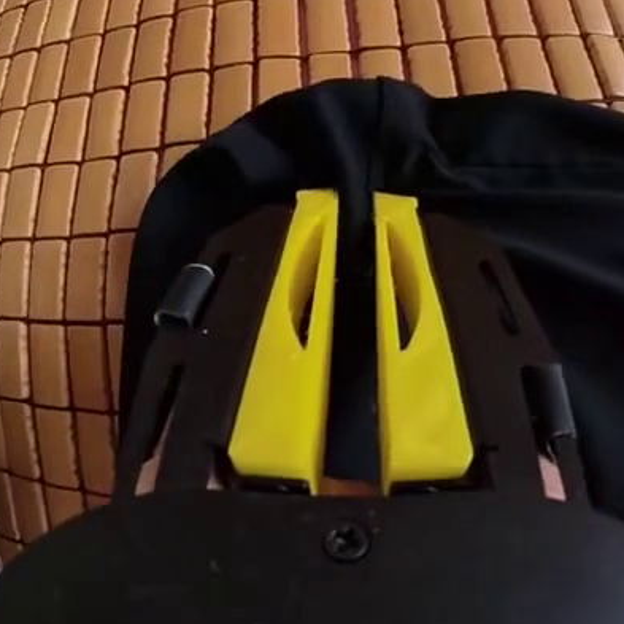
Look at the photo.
[request] From where this photo was taken, how far away is the surface at 370,38? Reply in plain English.
[reply] 19.4cm, roughly.
[request] The surface at 86,297 vs the surface at 562,451: is the first one nearer the camera?
[reply] no
[request] Depth estimate for the surface at 208,24, please. Reply in plain English.
[reply] Roughly 20.7cm.
[request] What's the depth of the surface at 2,261 in this frame? Reply in plain English.
[reply] Approximately 22.0cm.
[request] Range to the surface at 386,84? Reply in plain English.
[reply] Maybe 17.7cm.
[request] Give me the direct distance from the surface at 2,261 to the surface at 386,84. Reply in plain English.
[reply] Around 22.5cm, point to point.
[request] What's the depth to the surface at 446,429? Reply in plain English.
[reply] It's roughly 7.1cm from the lens.
